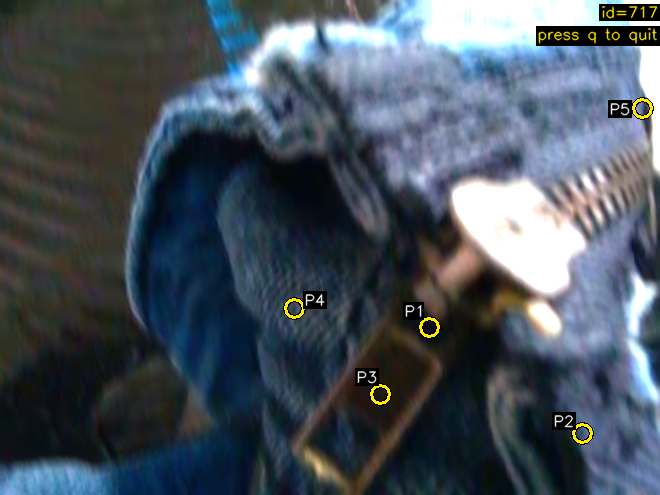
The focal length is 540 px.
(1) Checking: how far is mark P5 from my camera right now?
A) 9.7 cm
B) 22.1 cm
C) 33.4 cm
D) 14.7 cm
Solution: A) 9.7 cm
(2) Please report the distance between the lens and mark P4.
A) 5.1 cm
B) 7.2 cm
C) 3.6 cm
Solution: B) 7.2 cm
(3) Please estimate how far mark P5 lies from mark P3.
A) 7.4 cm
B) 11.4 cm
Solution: A) 7.4 cm
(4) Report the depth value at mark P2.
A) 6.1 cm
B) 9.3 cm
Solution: A) 6.1 cm
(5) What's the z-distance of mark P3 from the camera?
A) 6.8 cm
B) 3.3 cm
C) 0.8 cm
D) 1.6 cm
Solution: A) 6.8 cm
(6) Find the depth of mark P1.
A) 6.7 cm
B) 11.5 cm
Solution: A) 6.7 cm
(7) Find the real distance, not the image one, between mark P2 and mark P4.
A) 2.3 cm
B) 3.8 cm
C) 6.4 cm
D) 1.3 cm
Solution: B) 3.8 cm
